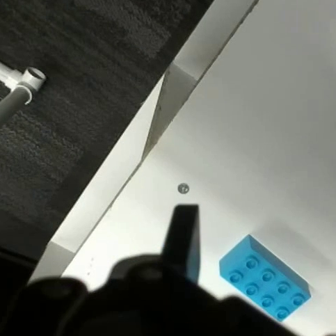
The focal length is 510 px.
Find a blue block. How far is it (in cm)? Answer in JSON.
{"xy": [266, 278], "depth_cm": 37.1}
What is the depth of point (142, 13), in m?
1.035
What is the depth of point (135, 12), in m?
1.034
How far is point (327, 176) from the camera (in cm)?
35.5
